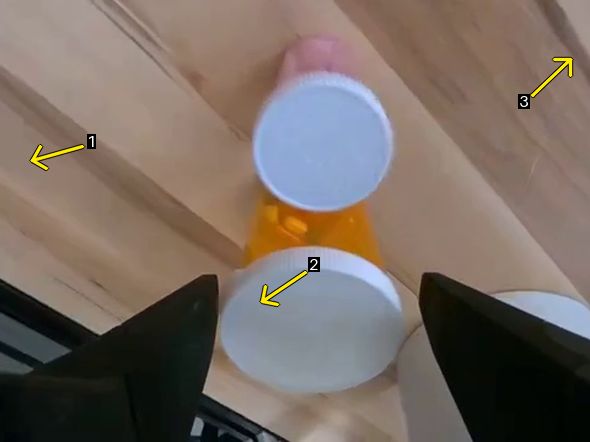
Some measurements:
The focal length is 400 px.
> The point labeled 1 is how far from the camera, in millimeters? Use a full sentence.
As far as I can tell, the point labeled 1 is 145 mm from the camera.
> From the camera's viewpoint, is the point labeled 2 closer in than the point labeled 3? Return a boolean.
true
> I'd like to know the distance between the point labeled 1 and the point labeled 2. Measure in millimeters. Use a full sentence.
The straight-line distance between the point labeled 1 and the point labeled 2 is 114 mm.
